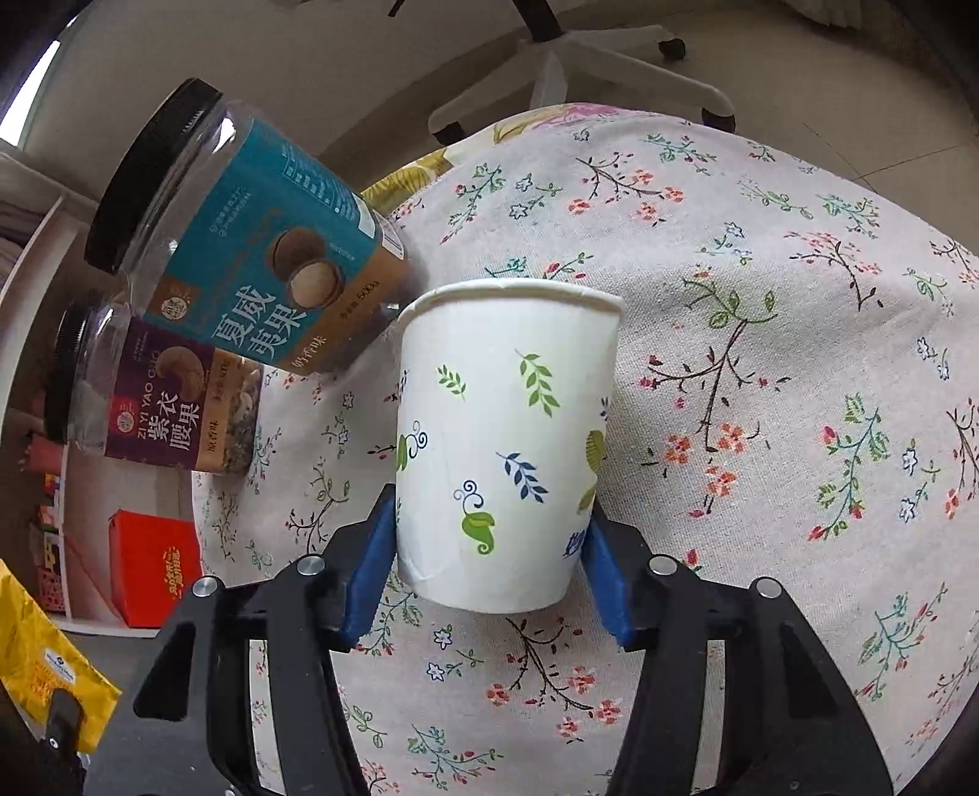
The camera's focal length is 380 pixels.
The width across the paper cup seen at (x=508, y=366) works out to 2.2 in.
